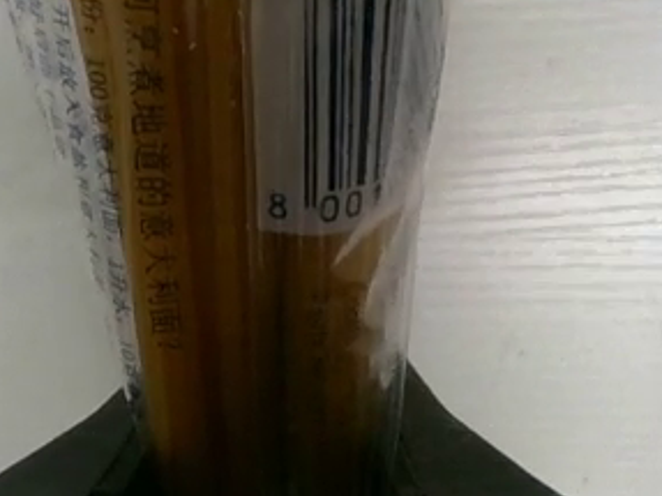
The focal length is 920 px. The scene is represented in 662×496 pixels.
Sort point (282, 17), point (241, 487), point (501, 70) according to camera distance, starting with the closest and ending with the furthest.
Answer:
point (282, 17) → point (241, 487) → point (501, 70)

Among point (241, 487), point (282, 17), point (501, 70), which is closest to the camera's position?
point (282, 17)

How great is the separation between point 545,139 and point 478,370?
0.053m

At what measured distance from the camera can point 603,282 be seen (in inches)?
7.30

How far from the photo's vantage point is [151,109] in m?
0.074

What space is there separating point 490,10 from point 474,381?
0.262 feet

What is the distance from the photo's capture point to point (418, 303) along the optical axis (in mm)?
190

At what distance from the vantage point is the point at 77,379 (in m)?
0.202

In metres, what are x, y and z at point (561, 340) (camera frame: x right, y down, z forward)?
(0.048, 0.019, 0.192)

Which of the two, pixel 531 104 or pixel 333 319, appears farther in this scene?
pixel 531 104

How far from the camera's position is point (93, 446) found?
96mm

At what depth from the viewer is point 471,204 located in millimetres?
179

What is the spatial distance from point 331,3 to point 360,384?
3.8 cm

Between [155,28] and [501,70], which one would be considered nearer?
[155,28]

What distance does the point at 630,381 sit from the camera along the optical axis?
19.6 centimetres

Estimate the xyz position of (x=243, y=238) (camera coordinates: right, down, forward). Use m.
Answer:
(-0.008, -0.001, 0.080)

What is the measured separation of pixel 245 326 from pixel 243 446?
0.043 feet

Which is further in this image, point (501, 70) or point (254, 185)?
point (501, 70)

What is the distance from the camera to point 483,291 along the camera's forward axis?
18.8 centimetres

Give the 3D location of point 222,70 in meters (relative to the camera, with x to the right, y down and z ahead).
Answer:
(-0.009, -0.014, 0.072)

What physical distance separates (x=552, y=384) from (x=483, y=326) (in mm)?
21

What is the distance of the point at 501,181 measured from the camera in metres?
0.176
